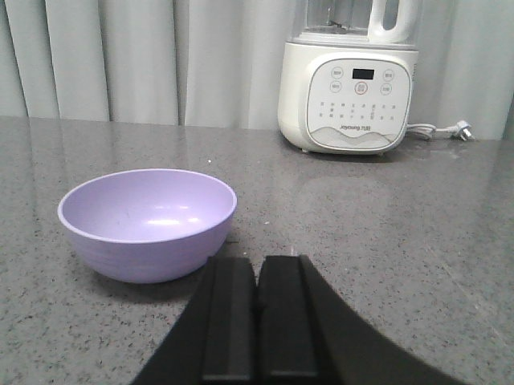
The breadth of the small lavender-purple plastic bowl at 141,226 is about 11 centimetres.
The estimated depth of the small lavender-purple plastic bowl at 141,226 from the camera is 36 centimetres.
The white kitchen appliance at 350,55 is at a depth of 56 centimetres.
